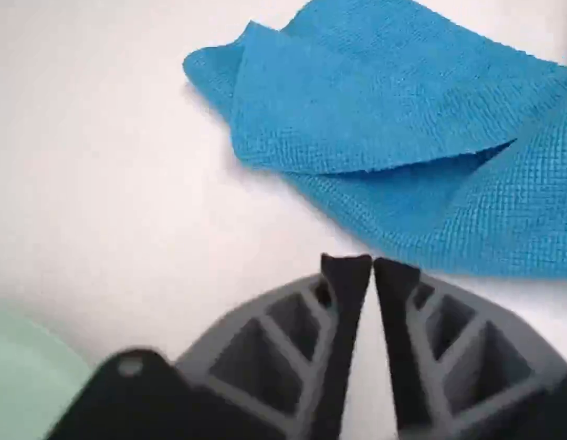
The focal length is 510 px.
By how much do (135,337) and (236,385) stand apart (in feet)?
0.388

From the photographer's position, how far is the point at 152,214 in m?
0.223

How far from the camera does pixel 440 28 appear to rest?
25.1cm

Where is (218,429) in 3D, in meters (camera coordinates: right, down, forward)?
(-0.009, 0.028, 0.072)

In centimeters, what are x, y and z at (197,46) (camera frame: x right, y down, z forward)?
(-4.9, -9.2, 27.3)

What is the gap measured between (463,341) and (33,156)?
23.0cm

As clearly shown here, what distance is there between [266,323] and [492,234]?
10.6 cm

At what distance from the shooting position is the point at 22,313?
0.210 m

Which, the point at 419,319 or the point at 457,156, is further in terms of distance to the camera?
the point at 457,156

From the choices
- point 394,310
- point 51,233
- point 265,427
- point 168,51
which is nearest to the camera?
point 265,427

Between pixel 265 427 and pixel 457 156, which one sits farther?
pixel 457 156

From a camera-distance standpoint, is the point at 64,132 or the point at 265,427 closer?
the point at 265,427

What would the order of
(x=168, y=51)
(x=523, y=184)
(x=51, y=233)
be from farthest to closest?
(x=168, y=51), (x=51, y=233), (x=523, y=184)

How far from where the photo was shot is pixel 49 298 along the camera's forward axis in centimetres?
21.1

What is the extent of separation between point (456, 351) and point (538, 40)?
0.219 metres

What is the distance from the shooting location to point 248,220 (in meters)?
0.214

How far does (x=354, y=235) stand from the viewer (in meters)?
0.201

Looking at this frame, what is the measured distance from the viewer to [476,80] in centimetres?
22.6

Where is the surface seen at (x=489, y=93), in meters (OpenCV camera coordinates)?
(0.091, -0.055, 0.214)

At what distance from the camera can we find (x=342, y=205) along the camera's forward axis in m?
0.200

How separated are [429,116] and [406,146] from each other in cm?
2.3

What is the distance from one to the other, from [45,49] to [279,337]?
269 millimetres

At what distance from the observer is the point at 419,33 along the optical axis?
0.827 ft
